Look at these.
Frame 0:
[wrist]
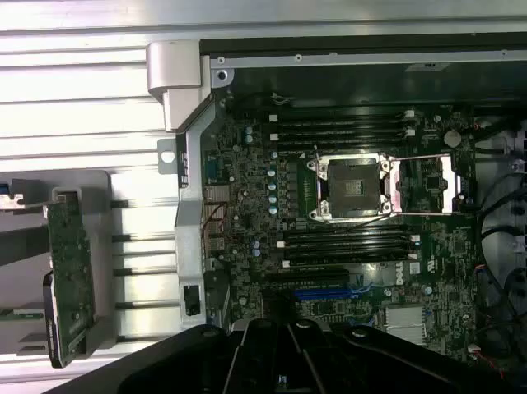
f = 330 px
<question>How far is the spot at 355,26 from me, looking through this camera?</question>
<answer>~36.9 cm.</answer>
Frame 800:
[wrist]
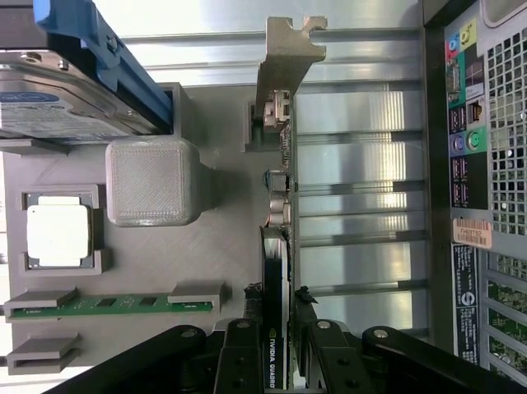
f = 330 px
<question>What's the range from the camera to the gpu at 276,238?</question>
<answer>~14.4 cm.</answer>
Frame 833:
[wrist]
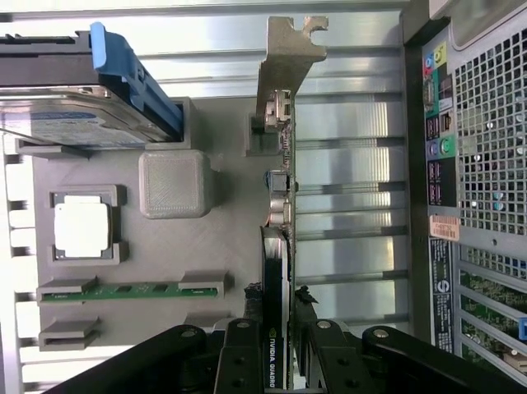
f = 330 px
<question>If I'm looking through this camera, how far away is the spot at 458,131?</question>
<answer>~22.8 cm.</answer>
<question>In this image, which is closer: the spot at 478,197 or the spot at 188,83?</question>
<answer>The spot at 478,197.</answer>
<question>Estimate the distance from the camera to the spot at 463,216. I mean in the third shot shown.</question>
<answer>~22.9 cm.</answer>
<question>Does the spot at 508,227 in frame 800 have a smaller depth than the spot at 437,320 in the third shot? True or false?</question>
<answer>True.</answer>
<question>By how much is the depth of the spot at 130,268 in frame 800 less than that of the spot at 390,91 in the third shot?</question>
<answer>4.1 cm.</answer>
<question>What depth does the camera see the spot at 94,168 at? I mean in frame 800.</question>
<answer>~24.0 cm.</answer>
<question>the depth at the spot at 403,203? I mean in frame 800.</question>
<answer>~25.6 cm.</answer>
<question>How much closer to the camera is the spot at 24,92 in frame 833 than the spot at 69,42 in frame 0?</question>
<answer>23.9 cm.</answer>
